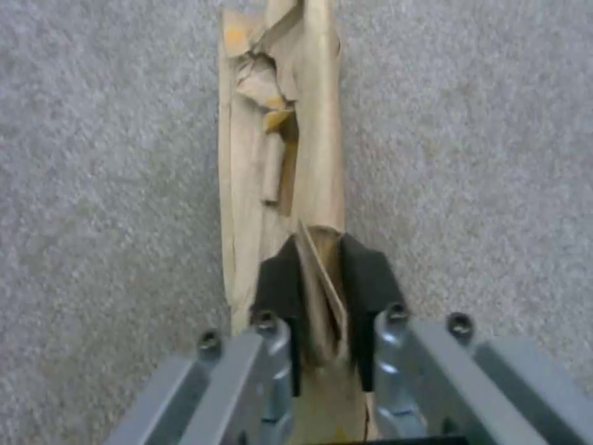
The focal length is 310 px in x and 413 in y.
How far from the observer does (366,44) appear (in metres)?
0.20

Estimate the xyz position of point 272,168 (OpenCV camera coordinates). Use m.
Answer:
(-0.012, -0.018, 0.146)

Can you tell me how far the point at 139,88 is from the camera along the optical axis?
0.17 meters

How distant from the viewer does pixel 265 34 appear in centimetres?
14.5

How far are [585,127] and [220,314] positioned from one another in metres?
0.26

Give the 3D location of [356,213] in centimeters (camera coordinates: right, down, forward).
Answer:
(3.4, -0.2, 17.4)

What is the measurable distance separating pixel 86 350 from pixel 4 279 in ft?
0.15

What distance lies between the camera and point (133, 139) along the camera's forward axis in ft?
0.54

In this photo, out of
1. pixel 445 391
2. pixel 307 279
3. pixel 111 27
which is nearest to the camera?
pixel 445 391

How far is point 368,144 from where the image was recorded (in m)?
0.18

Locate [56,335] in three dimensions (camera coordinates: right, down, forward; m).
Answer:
(-0.111, 0.041, 0.139)

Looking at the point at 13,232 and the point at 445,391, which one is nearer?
the point at 445,391

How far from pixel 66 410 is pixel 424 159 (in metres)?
0.21

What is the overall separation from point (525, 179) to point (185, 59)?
221 millimetres

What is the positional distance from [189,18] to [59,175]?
0.10 meters

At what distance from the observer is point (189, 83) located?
175mm

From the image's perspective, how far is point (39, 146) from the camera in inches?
6.13

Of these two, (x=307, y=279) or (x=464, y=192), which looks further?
(x=464, y=192)

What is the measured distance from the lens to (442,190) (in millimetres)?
185

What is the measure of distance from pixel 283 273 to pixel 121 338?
0.09 meters

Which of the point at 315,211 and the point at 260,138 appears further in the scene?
the point at 260,138

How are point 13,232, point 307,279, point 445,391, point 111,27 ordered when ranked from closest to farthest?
point 445,391
point 307,279
point 13,232
point 111,27

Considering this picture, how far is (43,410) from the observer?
133 millimetres
